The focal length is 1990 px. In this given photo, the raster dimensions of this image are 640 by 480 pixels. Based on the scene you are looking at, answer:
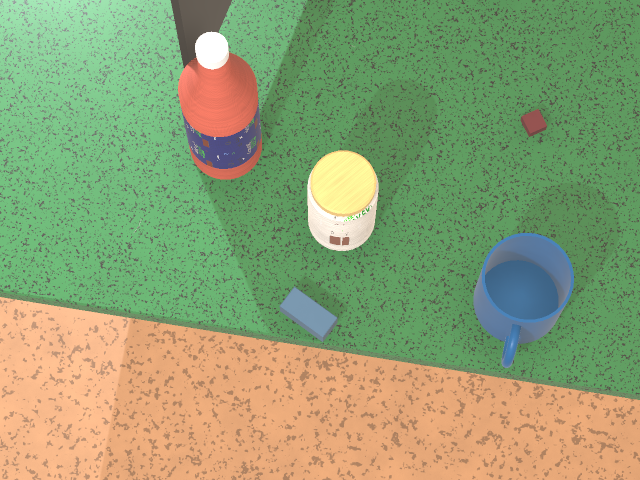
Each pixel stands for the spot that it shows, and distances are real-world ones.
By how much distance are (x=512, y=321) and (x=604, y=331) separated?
0.14m

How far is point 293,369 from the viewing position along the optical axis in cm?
278.9

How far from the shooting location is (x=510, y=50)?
2.12 meters

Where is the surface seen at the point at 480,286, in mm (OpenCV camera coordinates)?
(158, 46, 1965)

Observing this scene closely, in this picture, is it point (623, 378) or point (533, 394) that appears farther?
point (533, 394)

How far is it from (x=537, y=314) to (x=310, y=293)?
23.4 centimetres

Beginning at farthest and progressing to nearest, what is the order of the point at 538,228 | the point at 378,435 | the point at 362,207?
the point at 378,435
the point at 538,228
the point at 362,207

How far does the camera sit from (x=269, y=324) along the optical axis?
2.04 m

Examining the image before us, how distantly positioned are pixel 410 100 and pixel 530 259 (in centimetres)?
21.4

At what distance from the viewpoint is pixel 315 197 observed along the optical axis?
1.93 meters

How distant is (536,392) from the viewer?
278.1cm

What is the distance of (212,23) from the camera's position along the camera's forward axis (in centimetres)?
198.1

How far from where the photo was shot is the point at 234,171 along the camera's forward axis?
2.06 m

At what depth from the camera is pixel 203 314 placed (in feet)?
6.71

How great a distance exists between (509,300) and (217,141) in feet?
1.14

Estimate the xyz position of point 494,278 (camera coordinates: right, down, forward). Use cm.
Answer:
(18.0, 4.0, 205.1)

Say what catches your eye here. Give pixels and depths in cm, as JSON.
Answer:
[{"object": "mug", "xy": [522, 290], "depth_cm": 204.8}, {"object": "block", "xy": [533, 122], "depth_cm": 208.3}]

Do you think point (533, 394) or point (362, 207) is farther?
point (533, 394)
